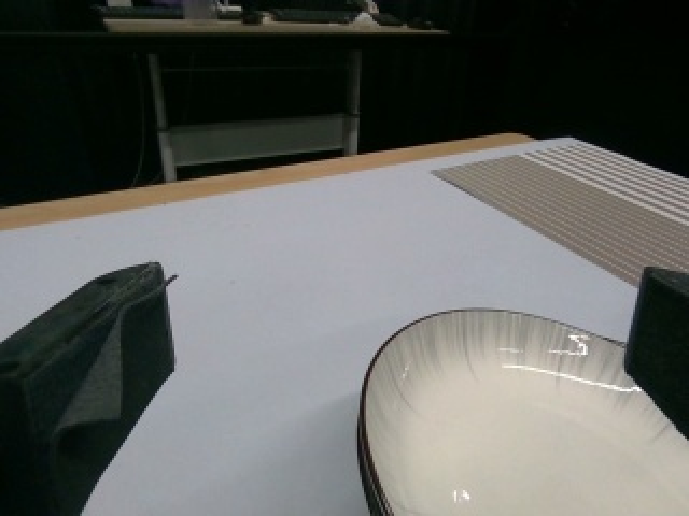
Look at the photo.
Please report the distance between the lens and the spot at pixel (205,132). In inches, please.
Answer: 66.7 in
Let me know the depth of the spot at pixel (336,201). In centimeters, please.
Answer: 47.7 cm
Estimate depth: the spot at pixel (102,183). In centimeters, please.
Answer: 158.4 cm
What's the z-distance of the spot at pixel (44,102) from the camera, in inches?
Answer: 55.7 in
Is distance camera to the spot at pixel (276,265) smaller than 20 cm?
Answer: nope
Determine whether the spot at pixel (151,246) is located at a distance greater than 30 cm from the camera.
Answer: yep
